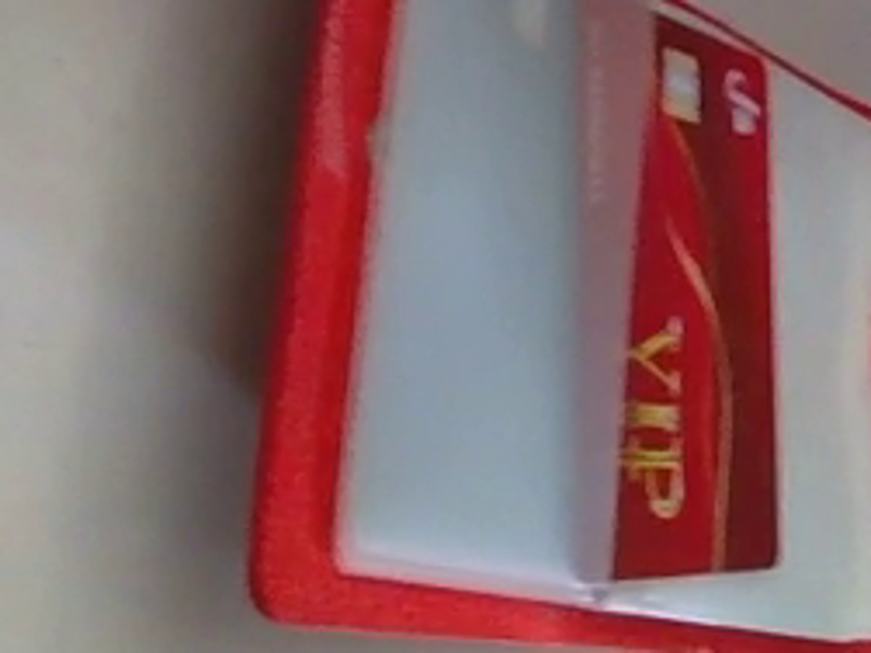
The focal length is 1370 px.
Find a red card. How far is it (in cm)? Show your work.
Pixel: (695, 463)
Opposite edges: (695, 29), (695, 574)
Size in pixels = 574 - 29 = 545 px
Real size ≈ 8.4 cm
Depth = focal length × real size / size in pixels = 1370 × 8.4 / 545 = 21.1 cm
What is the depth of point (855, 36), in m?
0.280
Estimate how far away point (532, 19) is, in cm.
18.9
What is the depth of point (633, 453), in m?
0.192
